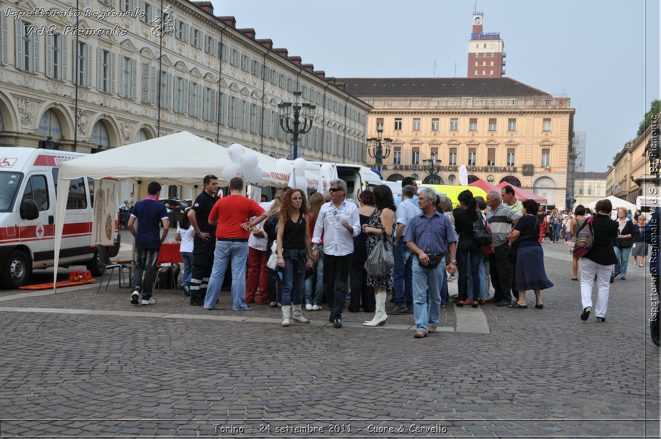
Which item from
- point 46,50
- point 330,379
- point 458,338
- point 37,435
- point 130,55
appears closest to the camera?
point 37,435

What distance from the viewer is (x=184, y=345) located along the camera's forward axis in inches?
305

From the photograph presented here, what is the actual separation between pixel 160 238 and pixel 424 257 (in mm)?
4686

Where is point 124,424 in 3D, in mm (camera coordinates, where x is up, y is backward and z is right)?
(-1419, -4879, -1426)

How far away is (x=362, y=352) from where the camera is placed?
24.9 feet

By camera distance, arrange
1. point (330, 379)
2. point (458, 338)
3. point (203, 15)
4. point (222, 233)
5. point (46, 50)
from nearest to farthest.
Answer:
point (330, 379)
point (458, 338)
point (222, 233)
point (46, 50)
point (203, 15)

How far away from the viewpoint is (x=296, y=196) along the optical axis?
9.26 meters

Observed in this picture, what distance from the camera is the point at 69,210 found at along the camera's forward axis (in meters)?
14.4

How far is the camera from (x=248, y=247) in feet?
37.6

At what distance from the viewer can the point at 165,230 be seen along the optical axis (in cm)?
1105

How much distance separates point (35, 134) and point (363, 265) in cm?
2441

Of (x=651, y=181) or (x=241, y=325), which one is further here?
(x=241, y=325)

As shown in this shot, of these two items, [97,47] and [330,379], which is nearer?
[330,379]

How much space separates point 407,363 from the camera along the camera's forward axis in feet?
23.2

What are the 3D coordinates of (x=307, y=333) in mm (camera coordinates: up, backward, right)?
(-1411, -8719, -289)

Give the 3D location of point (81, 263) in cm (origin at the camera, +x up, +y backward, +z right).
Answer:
(-96, -1534, -542)

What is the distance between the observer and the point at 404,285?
37.2ft

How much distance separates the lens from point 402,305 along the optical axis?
11078 mm

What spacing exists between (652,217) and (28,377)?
6.73 metres

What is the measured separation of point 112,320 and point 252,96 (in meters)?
46.6

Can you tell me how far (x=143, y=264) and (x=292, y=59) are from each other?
53.4 metres

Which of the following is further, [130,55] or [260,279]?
[130,55]

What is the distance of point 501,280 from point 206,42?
38.6 m
